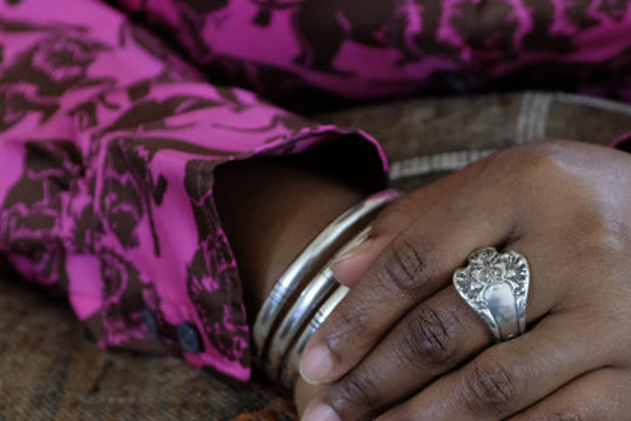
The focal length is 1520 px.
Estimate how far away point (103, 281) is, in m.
0.54
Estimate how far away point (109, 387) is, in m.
0.52
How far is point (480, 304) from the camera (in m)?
0.46
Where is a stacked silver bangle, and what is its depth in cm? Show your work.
Pixel: (308, 291)
Endpoints: (261, 370), (387, 189)
Size in the image = √((387 - 261)² + (370 - 189)²) = 221 px
Physical size ≈ 7.2 cm
Depth = focal length × physical size / size in the image = 1520 × 7.2 / 221 = 49.5 cm
